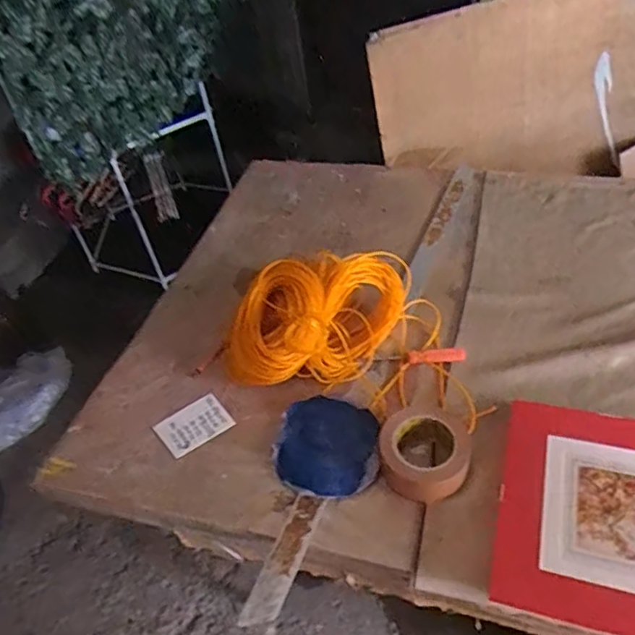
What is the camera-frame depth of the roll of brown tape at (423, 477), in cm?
74.5
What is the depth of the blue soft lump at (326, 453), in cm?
79.1
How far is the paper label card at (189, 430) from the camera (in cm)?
85.5
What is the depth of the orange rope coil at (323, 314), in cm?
90.7
